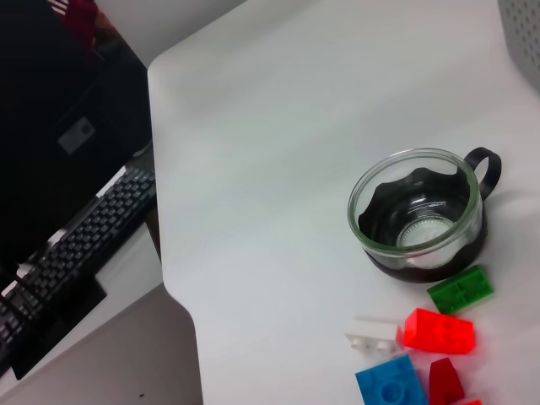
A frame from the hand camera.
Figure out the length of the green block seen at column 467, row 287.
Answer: 3.1 centimetres.
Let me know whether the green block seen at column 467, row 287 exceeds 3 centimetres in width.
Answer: No.
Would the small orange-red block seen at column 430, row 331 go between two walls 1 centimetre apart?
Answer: No.
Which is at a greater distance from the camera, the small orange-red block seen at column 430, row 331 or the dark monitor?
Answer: The dark monitor.
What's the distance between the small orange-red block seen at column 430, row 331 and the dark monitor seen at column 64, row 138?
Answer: 58.6 centimetres.
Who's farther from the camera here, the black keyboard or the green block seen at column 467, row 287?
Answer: The black keyboard.
